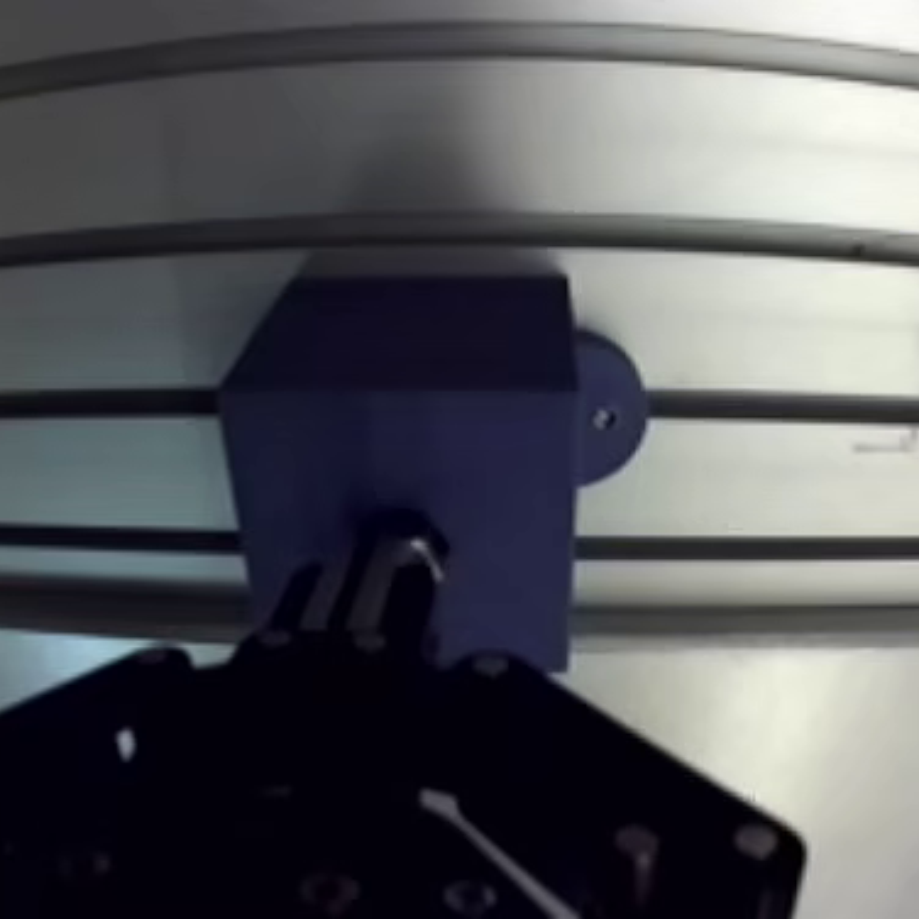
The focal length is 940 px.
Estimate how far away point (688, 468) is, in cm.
27.3
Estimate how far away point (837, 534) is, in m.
0.29
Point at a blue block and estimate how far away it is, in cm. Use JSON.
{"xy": [397, 397], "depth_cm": 18.5}
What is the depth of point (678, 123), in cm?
22.1
